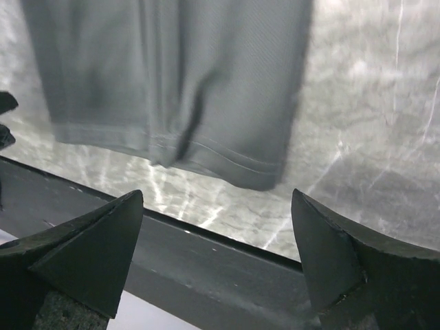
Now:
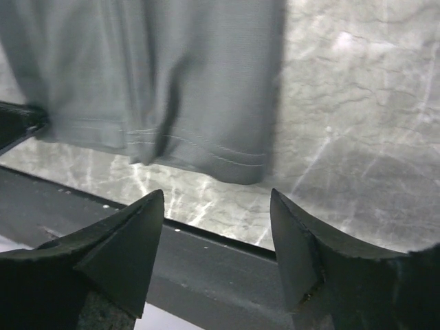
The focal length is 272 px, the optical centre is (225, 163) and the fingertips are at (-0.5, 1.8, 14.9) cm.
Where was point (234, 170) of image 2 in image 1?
[249, 177]
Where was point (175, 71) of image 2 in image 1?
[202, 83]
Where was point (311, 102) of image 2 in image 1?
[326, 119]
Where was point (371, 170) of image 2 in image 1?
[377, 183]
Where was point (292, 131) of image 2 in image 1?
[306, 144]
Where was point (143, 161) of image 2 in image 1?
[163, 164]
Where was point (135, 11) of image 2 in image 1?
[170, 26]
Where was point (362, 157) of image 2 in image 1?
[370, 171]
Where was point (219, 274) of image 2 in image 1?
[225, 276]
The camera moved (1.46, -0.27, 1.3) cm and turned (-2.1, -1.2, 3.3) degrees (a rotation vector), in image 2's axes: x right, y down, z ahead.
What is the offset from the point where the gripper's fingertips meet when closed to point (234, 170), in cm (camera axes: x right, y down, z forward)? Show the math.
Same point in image 1: (249, 177)
Lens distortion: small
Corrected for the turn = (249, 177) rotated by (2.1, 1.2, -3.3) degrees = (255, 165)
Parallax in x = 255 − 234 = 21 px
Pixels from centre = 255 − 225 = 30 px
Depth = (focal length × move right − pixels from centre × move ahead) ÷ parallax = (272 × 1.46 − 30 × 1.3) ÷ 21 = (397.12 − 39) ÷ 21 = 358.12 ÷ 21 = 17.1 cm
Right of the camera = (x − centre x) × depth ÷ focal length = (234 − 225) × 17.1 ÷ 272 = 0.6 cm
Down from the camera = (y − centre y) × depth ÷ focal length = (170 − 163) × 17.1 ÷ 272 = 0.4 cm
Offset = (right, down, depth) − fingertips = (0.6, 0.4, 17.1) − (-0.5, 1.8, 14.9) = (1.1, -1.4, 2.2) cm
Between the fingers? no
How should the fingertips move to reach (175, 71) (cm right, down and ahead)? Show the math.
Same point in image 1: (202, 83)
Lens distortion: small
Corrected for the turn = (202, 83) rotated by (2.1, 1.2, -3.3) degrees = (203, 74)
Parallax in x = 203 − 175 = 28 px
Pixels from centre = 203 − 225 = -22 px
Depth = (focal length × move right − pixels from centre × move ahead) ÷ parallax = (272 × 1.46 − (-22) × 1.3) ÷ 28 = (397.12 − (-28.6)) ÷ 28 = 425.72 ÷ 28 = 15.2 cm
Right of the camera = (x − centre x) × depth ÷ focal length = (175 − 225) × 15.2 ÷ 272 = -2.8 cm
Down from the camera = (y − centre y) × depth ÷ focal length = (71 − 163) × 15.2 ÷ 272 = -5.1 cm
Offset = (right, down, depth) − fingertips = (-2.8, -5.1, 15.2) − (-0.5, 1.8, 14.9) = (-2.3, -6.9, 0.3) cm
Between the fingers? no
